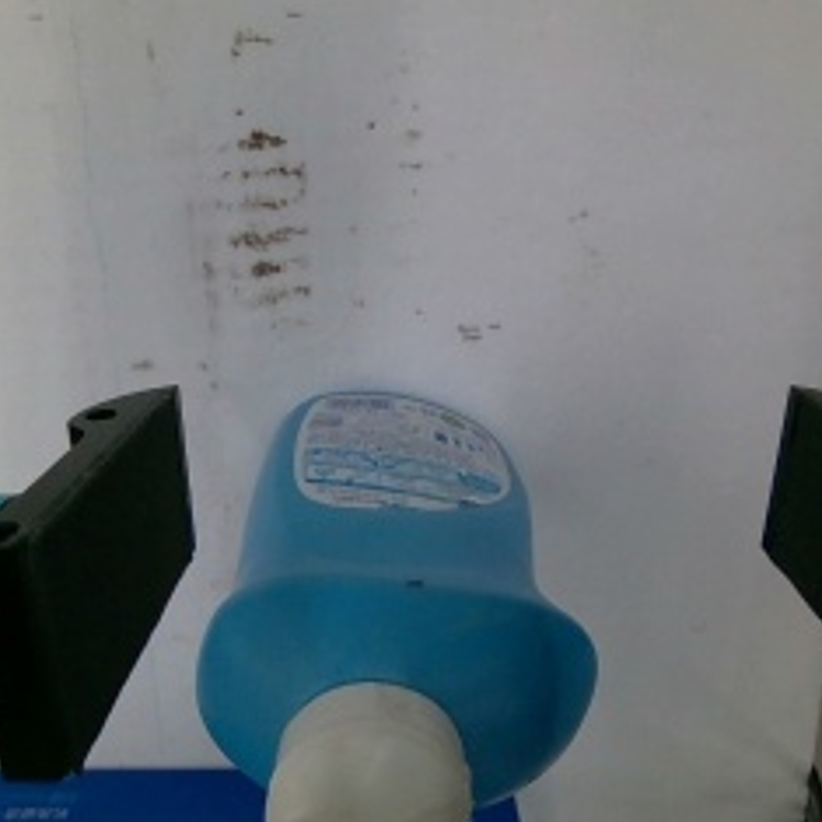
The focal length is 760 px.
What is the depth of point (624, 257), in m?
0.288
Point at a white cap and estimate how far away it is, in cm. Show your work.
Pixel: (372, 771)
Edge pixels: (281, 757), (463, 757)
Span in the image = 463 - 281 = 182 px
Real span ≈ 3.0 cm
Distance = focal length * real span / span in the image = 760 * 3.0 / 182 = 12.5 cm
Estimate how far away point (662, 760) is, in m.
0.349
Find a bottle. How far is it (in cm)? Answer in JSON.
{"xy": [393, 669], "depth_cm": 13.5}
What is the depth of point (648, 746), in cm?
34.7
